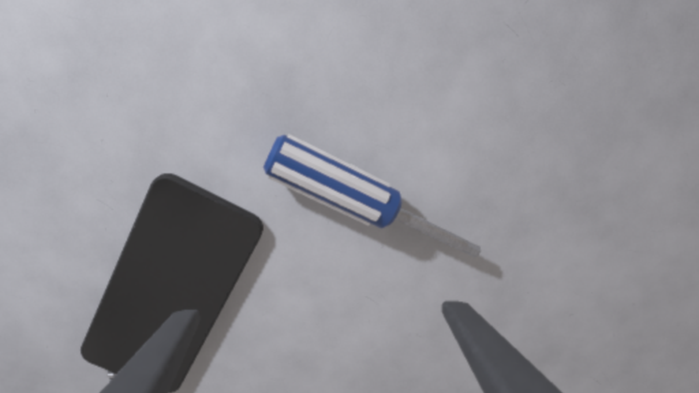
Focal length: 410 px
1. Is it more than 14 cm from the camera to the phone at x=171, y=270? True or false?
true
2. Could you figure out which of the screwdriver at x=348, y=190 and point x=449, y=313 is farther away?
The screwdriver at x=348, y=190, I'd say.
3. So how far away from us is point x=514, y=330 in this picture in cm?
Estimated at 28.4 cm.
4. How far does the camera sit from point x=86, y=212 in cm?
Point x=86, y=212 sits about 23.5 cm away.
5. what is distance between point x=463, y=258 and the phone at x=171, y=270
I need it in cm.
Just about 18.5 cm.
